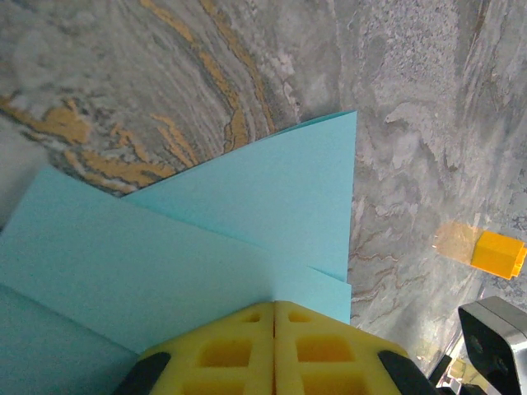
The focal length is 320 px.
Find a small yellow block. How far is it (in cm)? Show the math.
Pixel: (500, 254)
Opposite edges: (492, 273), (505, 236)
Span in the image = sqrt((505 - 492)^2 + (273 - 236)^2) = 39 px
Real span ≈ 4.3 cm
Depth = focal length * real span / span in the image = 320 * 4.3 / 39 = 35.3 cm
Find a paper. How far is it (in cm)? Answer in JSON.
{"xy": [136, 275], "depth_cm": 6.0}
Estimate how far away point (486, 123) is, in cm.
22.6
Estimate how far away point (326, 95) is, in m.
0.085
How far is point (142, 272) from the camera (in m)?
0.061
